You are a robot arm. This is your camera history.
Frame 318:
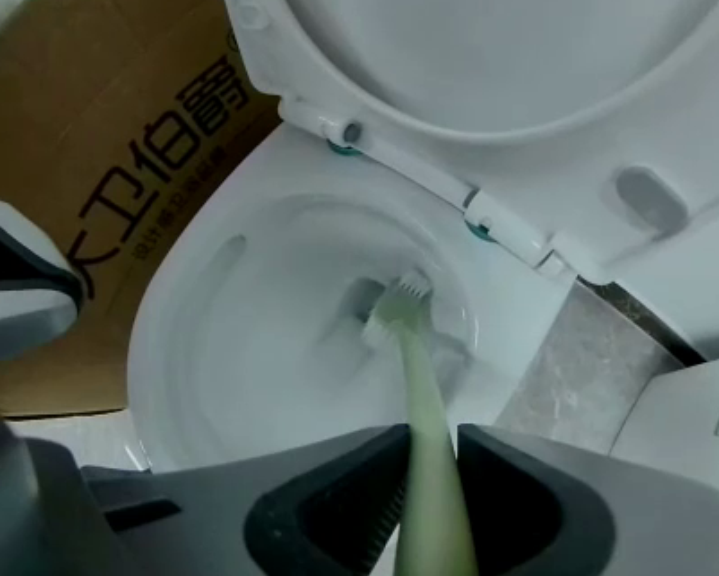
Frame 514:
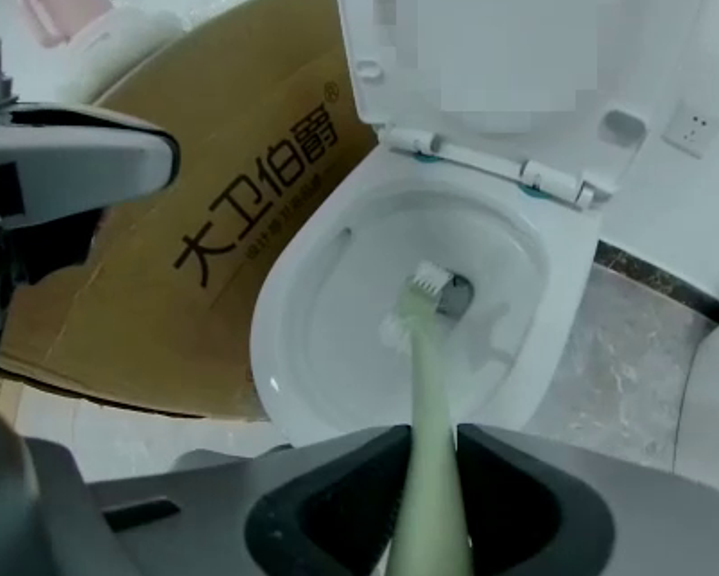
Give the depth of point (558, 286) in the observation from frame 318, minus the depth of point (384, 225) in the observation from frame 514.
-25.1 cm.
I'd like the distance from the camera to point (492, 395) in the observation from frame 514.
Approximately 22.7 cm.
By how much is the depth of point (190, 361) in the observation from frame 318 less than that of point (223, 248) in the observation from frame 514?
10.3 cm.
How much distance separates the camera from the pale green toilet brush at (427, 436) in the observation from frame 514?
Approximately 10.1 cm.
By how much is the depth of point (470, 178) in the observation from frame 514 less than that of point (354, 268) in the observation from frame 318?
6.9 cm.
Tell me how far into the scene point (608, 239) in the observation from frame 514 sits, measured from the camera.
Approximately 50.3 cm.
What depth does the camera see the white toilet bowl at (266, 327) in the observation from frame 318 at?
Approximately 38.1 cm.
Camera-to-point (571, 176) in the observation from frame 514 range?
Approximately 23.8 cm.
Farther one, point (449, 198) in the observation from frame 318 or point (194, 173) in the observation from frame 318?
Point (194, 173) in the observation from frame 318.
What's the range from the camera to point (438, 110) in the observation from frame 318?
Approximately 15.5 cm.
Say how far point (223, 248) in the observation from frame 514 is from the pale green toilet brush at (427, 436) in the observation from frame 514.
Approximately 41.7 cm.
